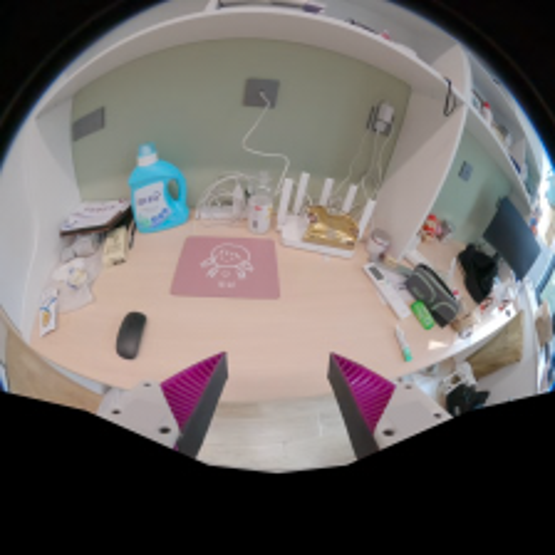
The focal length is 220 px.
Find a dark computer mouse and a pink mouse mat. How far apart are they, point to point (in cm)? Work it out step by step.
Dark computer mouse: at (132, 333), depth ≈ 35.5 cm
Pink mouse mat: at (226, 268), depth ≈ 53.4 cm
Offset across the image ≈ 21.3 cm
Depth offset = 53.4 − 35.5 = 17.9 cm
Distance = √(offset across the image² + depth offset²) = √(21.3² + 17.9²) = 27.8 cm
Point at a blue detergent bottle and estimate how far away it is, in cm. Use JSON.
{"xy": [159, 189], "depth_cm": 49.9}
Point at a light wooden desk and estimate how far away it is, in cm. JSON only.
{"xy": [273, 335], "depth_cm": 43.8}
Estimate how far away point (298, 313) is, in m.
0.482
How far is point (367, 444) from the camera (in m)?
0.063
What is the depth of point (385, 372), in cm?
40.8
